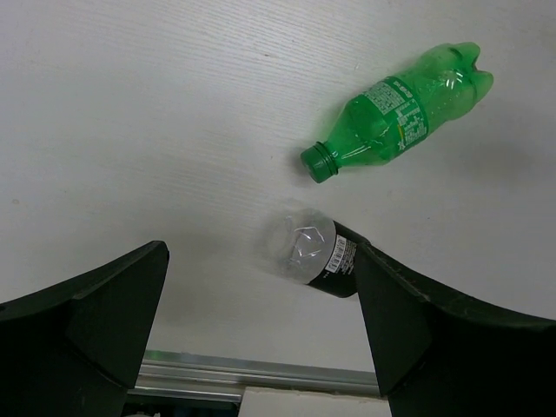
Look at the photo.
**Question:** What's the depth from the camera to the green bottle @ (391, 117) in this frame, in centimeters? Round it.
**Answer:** I'd estimate 25 cm.

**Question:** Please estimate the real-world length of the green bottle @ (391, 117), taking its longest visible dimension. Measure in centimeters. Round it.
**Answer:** Estimated 15 cm.

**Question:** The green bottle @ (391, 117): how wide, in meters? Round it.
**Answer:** 0.06 m

